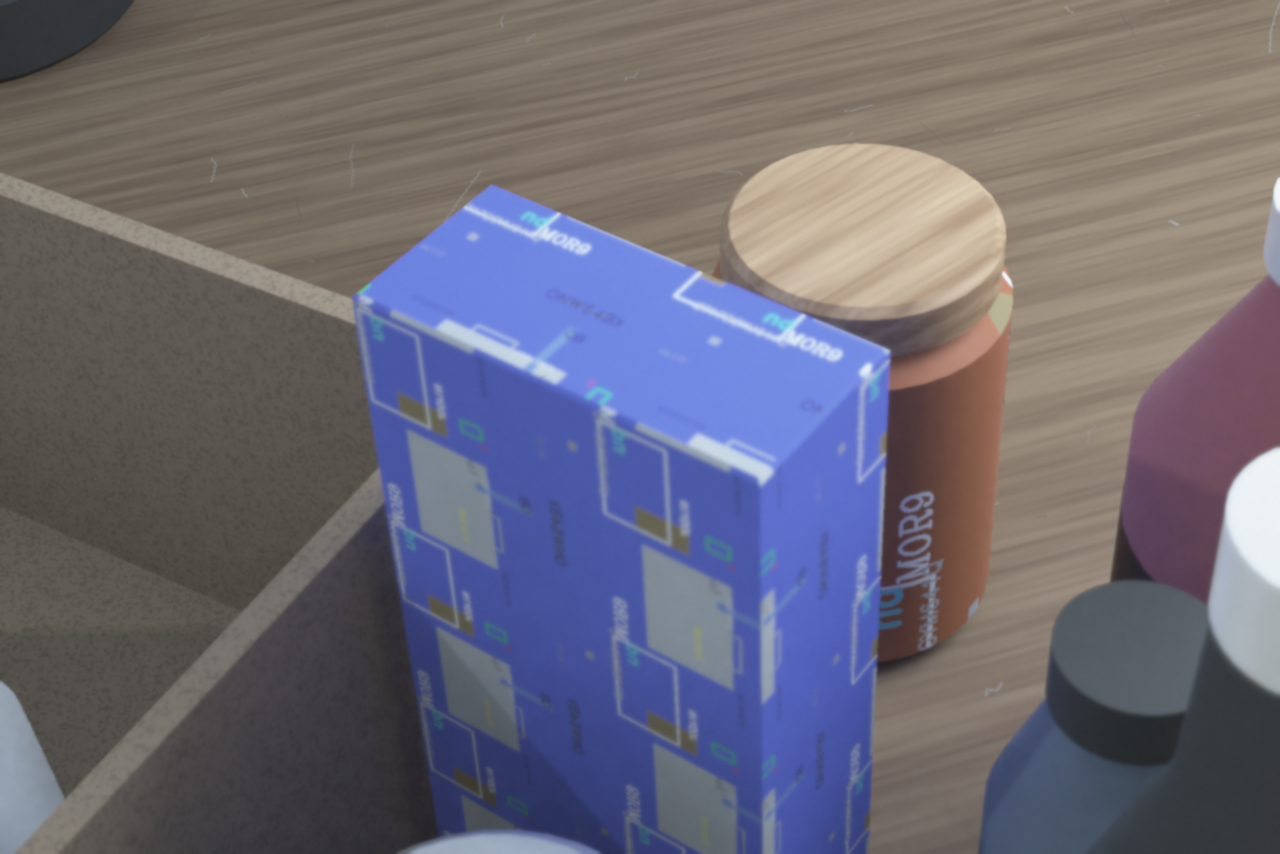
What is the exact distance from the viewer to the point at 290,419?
0.52 metres

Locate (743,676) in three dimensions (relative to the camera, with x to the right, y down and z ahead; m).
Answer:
(0.018, 0.042, 0.387)

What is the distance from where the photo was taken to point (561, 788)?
0.45 meters

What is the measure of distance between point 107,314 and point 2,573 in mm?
102

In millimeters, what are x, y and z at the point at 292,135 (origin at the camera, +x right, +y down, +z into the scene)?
(-114, -95, 748)

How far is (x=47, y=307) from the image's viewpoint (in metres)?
0.55

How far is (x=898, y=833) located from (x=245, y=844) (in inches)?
6.42

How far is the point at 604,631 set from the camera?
406 millimetres

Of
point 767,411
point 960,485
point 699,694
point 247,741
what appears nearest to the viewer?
point 767,411

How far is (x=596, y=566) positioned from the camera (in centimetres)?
39.5

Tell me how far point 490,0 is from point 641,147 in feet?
0.35

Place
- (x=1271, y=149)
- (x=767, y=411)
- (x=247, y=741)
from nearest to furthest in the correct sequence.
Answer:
(x=767, y=411), (x=247, y=741), (x=1271, y=149)

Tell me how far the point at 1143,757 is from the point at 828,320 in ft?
0.48

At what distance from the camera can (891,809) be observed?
535mm

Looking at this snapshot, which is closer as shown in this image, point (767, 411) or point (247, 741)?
point (767, 411)

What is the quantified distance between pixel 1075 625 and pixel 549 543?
3.60 inches

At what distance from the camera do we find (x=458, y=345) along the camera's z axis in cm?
38.2

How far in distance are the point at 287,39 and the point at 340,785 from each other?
0.39 m

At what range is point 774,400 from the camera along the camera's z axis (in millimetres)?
367

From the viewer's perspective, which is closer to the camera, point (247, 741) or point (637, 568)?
point (637, 568)

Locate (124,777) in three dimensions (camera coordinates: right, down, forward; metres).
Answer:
(-0.090, 0.061, 0.397)

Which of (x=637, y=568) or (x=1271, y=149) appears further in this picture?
(x=1271, y=149)

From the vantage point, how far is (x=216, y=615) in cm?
58.6
